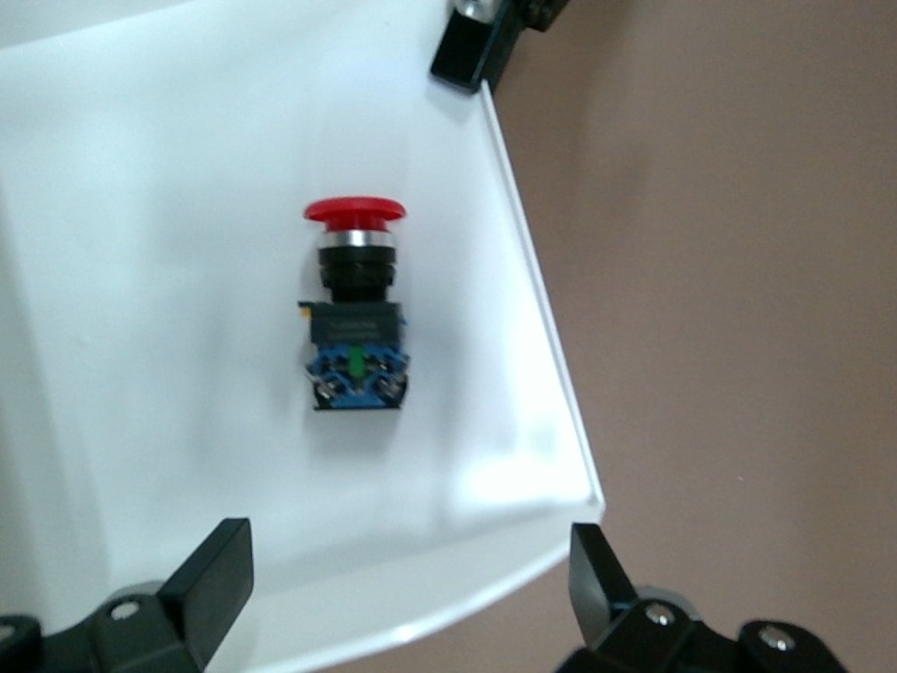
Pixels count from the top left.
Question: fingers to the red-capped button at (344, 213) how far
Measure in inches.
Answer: approx. 5 in

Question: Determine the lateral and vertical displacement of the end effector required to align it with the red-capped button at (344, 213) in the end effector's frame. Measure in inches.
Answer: left by 1 in, up by 4 in

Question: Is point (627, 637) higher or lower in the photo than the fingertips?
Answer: lower

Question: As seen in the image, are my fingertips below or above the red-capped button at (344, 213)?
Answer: below

